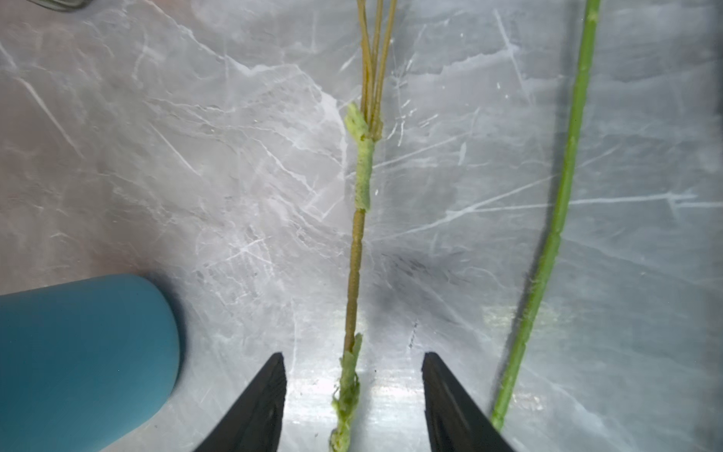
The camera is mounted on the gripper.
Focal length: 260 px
[INFO] the table at (x=193, y=155) distance from lens (cm): 18.4
[INFO] the surface at (x=522, y=93) camera depth (cm): 13.0
[INFO] the surface at (x=411, y=81) distance to camera (cm): 14.4
[INFO] the surface at (x=236, y=407) depth from viewpoint (cm): 7.0
[INFO] which farther the surface at (x=137, y=294) or the surface at (x=86, y=412): surface at (x=137, y=294)
